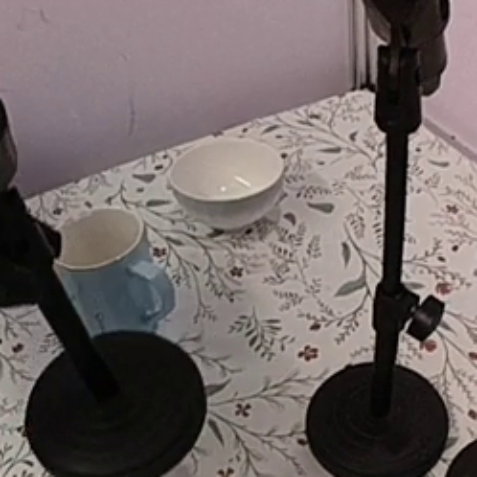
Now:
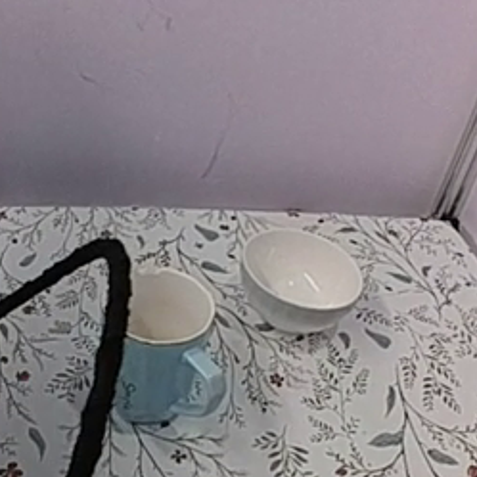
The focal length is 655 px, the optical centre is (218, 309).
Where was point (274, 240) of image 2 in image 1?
[198, 156]
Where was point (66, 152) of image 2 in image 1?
hidden
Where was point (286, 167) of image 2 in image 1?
[204, 99]
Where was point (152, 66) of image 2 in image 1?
[48, 57]
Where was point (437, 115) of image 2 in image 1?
[321, 1]
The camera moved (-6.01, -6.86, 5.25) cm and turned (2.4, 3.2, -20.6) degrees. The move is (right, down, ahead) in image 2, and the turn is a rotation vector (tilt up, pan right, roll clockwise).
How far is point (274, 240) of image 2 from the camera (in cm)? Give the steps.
In image 1: (198, 156)
Lens distortion: small
Corrected for the turn = (198, 156) rotated by (-2.4, -3.2, 20.6) degrees = (212, 180)
Parallax in x = 212 - 274 = -62 px
Pixels from centre = 212 - 218 = -6 px
Depth = (focal length * move right - pixels from centre * move ahead) / parallax = (655 * (-6.01) - (-6) * 5.25) / (-62) = (-3936.55 - (-31.5)) / (-62) = -3905.05 / (-62) = 63.0 cm
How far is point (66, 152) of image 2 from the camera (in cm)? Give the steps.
In image 1: hidden, so can't triangulate
Estimated depth: about 77.4 cm
